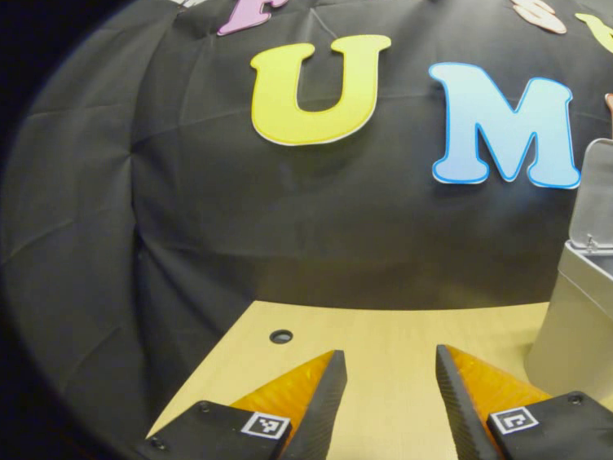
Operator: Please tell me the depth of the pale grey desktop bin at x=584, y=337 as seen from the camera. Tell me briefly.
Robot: The depth is 5.4 in.
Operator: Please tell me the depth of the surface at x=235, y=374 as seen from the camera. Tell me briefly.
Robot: The depth is 17.0 in.
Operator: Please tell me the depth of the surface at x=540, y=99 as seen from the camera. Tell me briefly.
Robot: The depth is 11.7 in.
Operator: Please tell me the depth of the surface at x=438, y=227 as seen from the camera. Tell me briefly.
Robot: The depth is 18.3 in.
